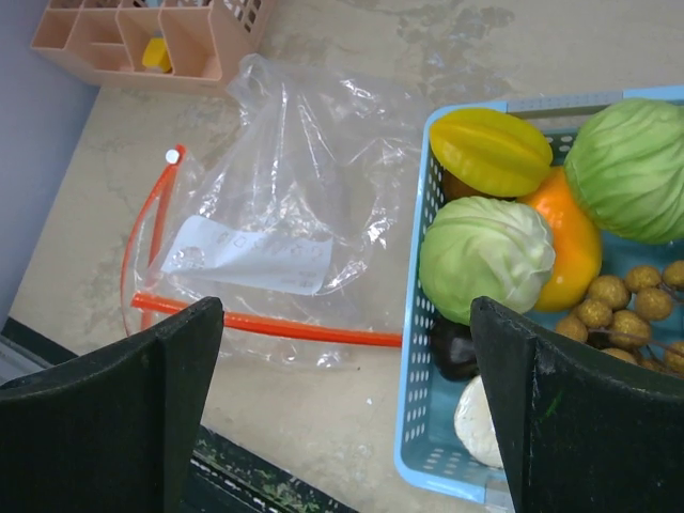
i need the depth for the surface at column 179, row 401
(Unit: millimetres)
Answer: 112mm
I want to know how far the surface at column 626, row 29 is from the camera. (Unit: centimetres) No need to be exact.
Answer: 39cm
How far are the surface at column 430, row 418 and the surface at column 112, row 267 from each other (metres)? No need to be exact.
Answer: 0.46m
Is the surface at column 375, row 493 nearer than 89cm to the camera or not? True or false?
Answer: True
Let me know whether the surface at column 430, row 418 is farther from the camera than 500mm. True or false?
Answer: False
